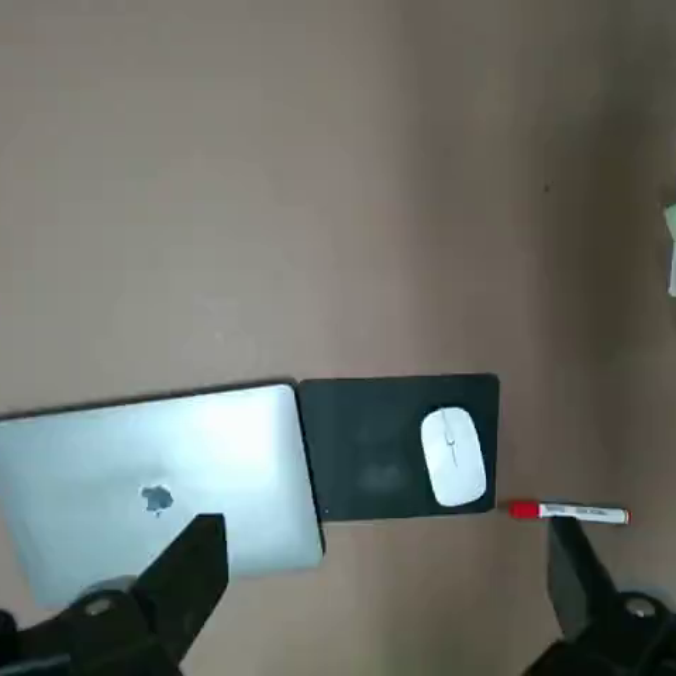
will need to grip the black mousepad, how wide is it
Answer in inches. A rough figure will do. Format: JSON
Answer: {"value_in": 8}
